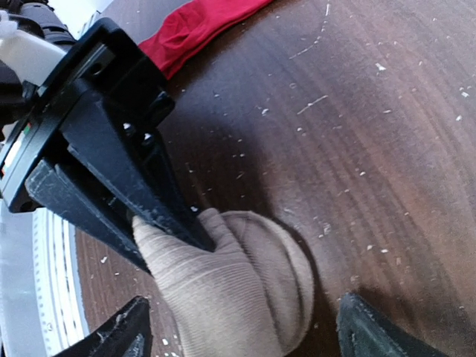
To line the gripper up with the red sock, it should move 1.5 inches left and 5.2 inches up.
